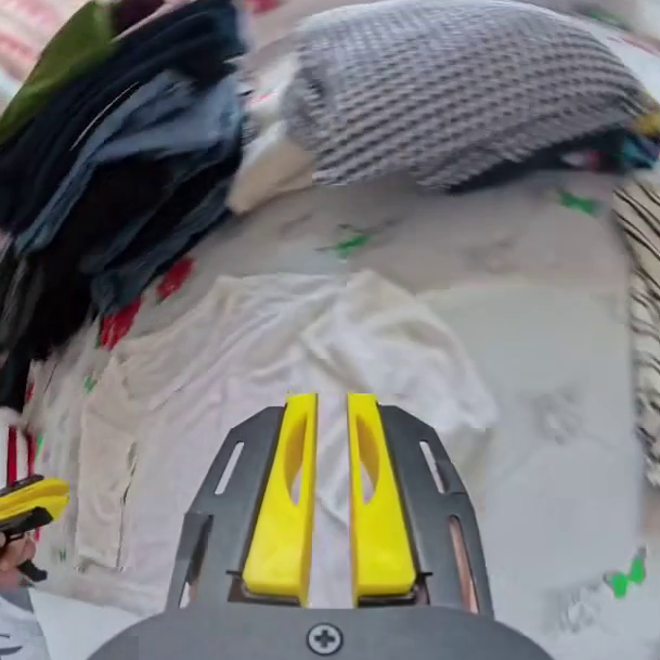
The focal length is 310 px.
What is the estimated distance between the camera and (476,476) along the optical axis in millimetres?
196

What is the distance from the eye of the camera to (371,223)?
0.353 metres

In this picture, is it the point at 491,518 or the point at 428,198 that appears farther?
the point at 428,198

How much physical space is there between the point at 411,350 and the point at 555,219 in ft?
0.728

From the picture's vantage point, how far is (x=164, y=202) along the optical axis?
420mm

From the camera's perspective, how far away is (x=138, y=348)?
0.436 metres

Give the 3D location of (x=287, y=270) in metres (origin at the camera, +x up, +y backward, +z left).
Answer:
(0.072, -0.369, 0.050)

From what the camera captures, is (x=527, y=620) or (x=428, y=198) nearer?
(x=527, y=620)

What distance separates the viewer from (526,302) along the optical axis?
24.6cm

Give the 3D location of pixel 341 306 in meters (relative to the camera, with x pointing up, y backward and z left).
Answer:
(0.024, -0.307, -0.012)

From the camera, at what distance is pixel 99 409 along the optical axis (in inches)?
16.31

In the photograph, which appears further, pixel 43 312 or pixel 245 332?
pixel 43 312

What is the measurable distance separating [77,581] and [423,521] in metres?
0.596

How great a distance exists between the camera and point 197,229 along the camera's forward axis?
0.474m

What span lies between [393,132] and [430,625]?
11.55 inches

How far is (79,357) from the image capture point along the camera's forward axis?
0.536m

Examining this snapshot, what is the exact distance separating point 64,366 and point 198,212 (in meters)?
0.502

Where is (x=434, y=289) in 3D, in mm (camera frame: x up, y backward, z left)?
(40, -283, -97)

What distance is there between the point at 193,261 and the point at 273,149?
222 millimetres

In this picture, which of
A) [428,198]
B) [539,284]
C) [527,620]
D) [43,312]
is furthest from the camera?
[43,312]

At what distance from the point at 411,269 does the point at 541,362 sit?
5.85 inches

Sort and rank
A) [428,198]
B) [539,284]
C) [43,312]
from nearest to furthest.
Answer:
[539,284] < [428,198] < [43,312]

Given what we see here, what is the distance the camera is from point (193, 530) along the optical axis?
57 mm
